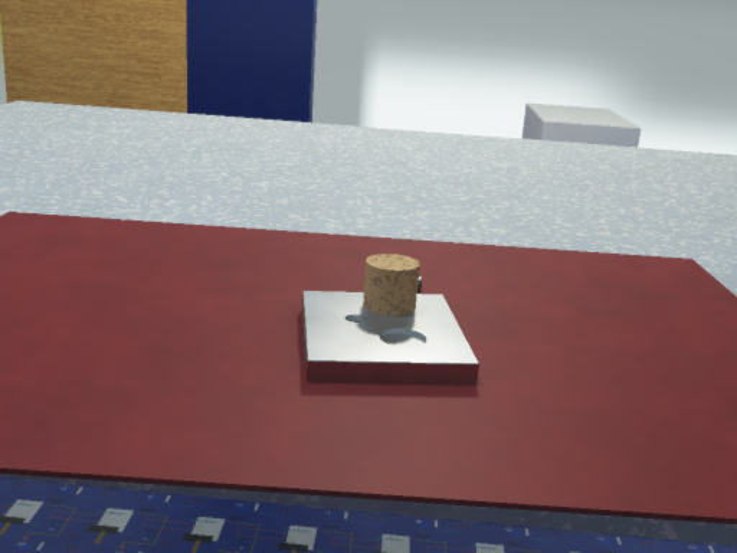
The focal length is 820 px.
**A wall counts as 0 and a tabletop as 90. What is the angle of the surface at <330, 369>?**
roughly 1°

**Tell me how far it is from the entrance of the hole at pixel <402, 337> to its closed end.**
roughly 0.003 metres

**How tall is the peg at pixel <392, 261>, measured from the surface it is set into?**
roughly 0.031 metres

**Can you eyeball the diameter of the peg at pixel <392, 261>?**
roughly 0.036 metres

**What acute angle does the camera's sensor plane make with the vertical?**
roughly 19°

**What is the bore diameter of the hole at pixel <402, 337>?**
roughly 0.030 metres

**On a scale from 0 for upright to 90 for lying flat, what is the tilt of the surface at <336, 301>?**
roughly 90°

